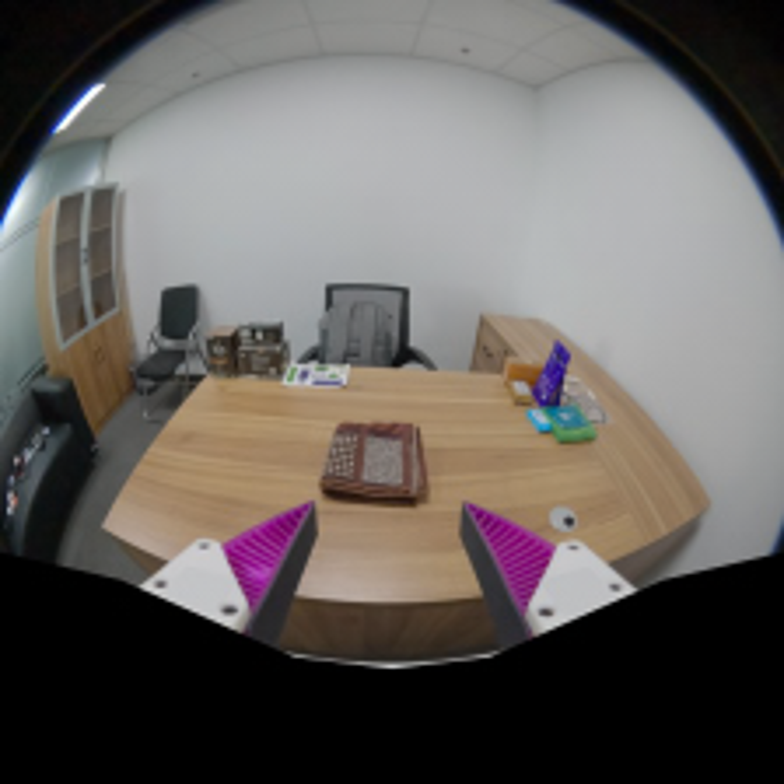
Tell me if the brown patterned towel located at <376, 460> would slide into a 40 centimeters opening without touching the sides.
Yes.
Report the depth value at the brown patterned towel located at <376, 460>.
About 57.2 centimeters.
